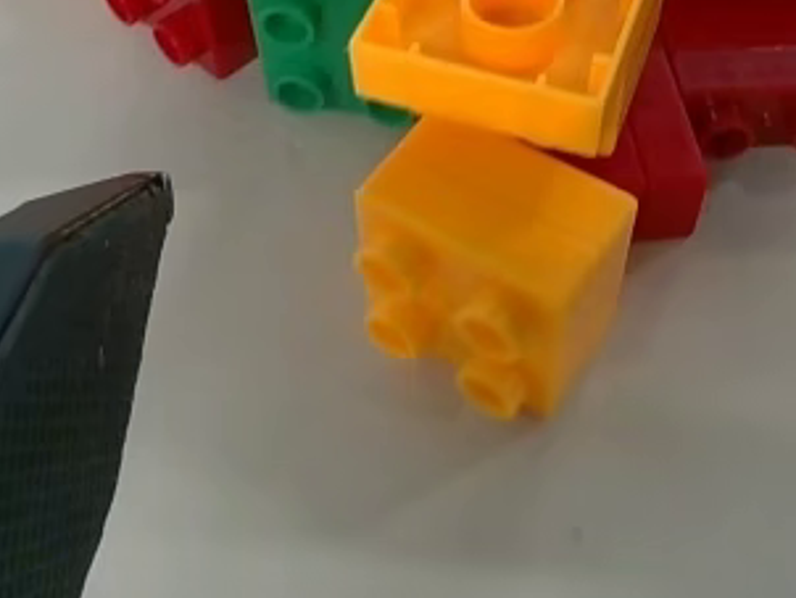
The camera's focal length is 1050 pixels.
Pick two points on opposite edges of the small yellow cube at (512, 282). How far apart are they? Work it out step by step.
Real span ≈ 3.6 cm
Opposite edges: (358, 210), (608, 327)
Apparent span = √((608 - 358)² + (327 - 210)²) = 276 px
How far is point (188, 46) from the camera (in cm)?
16.9
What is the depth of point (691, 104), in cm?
15.4
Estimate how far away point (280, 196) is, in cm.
15.8
